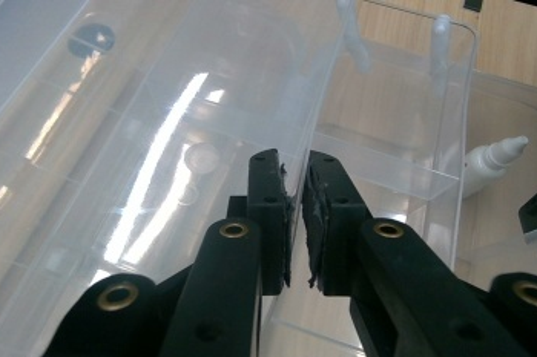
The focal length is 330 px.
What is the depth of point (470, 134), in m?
0.338
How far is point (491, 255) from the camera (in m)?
0.290
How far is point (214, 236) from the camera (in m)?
0.076
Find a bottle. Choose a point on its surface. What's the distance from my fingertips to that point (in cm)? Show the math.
Where the fingertips would meet: pixel (298, 189), depth ~ 11.2 cm
Bottle: pixel (488, 158), depth ~ 25.5 cm
Ahead = object depth - fingertip depth = 25.5 - 11.2 = 14.3 cm
Right of the fingertips ~ 16.0 cm
Down from the fingertips ~ -2.2 cm
Distance = sqrt(ahead**2 + right**2 + down**2) = sqrt(14.3**2 + 16.0**2 + (-2.2)**2) = 21.6 cm
